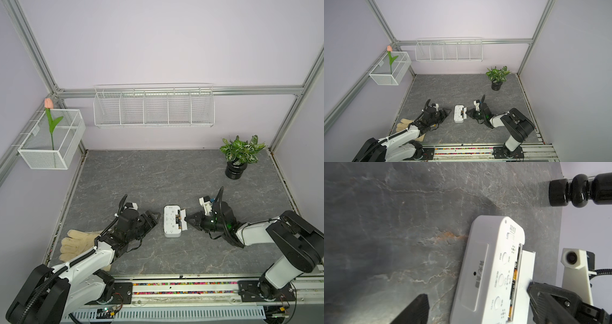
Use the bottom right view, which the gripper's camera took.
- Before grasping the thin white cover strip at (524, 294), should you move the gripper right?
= yes
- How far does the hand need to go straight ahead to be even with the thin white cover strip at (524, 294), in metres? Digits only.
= 0.066
